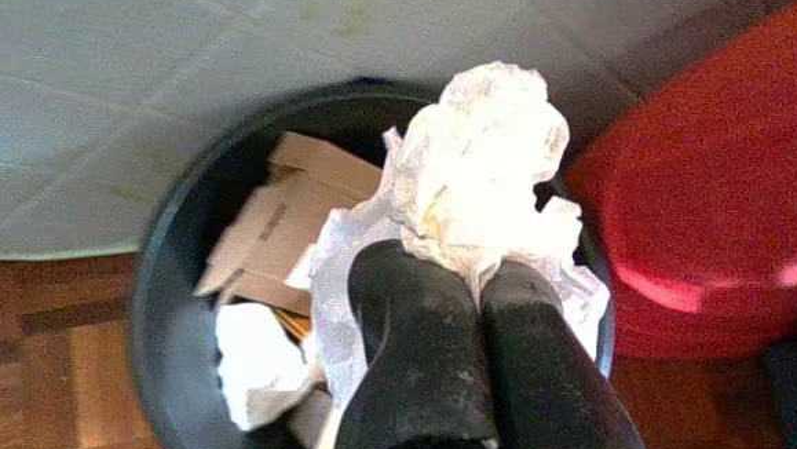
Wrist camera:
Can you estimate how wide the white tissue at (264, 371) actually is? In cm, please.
6.6 centimeters.
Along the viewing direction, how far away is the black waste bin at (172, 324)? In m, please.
0.355 meters.
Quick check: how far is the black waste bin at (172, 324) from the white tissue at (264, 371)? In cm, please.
9.5 centimeters.
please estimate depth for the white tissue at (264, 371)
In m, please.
0.430 meters.
